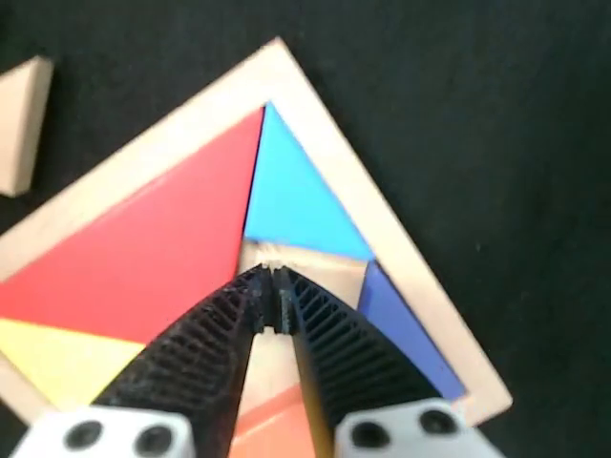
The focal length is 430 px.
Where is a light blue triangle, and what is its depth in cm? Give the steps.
Location: (296, 210)
Opposite edges: (244, 233), (323, 179)
Apparent span = √((323 - 244)² + (233 - 179)²) = 96 px
True span ≈ 2.6 cm
Distance = focal length · true span / apparent span = 430 · 2.6 / 96 = 11.6 cm
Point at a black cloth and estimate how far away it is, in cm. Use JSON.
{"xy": [472, 104], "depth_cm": 11.1}
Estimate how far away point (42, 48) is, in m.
0.104
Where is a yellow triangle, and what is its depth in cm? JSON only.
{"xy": [71, 364], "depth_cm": 12.6}
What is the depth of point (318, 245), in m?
0.120
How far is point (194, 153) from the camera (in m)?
0.111
